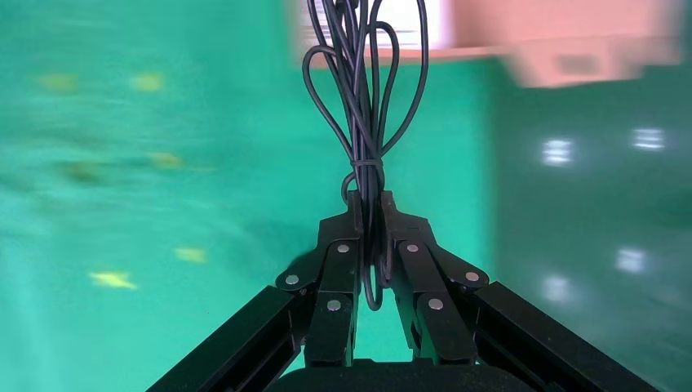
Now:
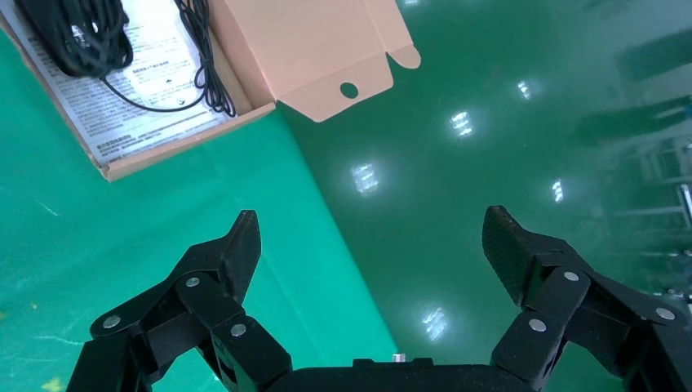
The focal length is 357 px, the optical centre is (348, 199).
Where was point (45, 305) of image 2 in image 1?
[205, 175]
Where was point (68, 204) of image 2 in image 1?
[259, 81]
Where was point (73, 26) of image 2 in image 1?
out of view
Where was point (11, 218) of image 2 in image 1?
[207, 73]
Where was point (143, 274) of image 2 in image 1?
[296, 183]
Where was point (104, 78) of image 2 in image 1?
out of view
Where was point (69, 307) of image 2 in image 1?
[224, 187]
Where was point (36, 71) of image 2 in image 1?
out of view
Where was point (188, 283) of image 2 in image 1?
on the gripper
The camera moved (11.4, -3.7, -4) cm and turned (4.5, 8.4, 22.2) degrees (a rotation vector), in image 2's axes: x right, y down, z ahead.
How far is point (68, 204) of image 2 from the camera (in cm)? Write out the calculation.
Same point in image 1: (259, 81)
Lens distortion: small
Without the rotation = (259, 81) rotated by (-4.5, -8.4, -22.2) degrees = (169, 159)
Parallax in x = 169 - 68 = 101 px
Pixels from centre = 169 - 348 = -179 px
Depth = (focal length * move right - pixels from centre * move ahead) / parallax = (357 * 11.4 - (-179) * (-4)) / 101 = (4069.8 - 716) / 101 = 3353.8 / 101 = 33.2 cm
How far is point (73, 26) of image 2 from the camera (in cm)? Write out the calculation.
Same point in image 1: out of view, so can't triangulate
Estimated depth ≈ 32.2 cm
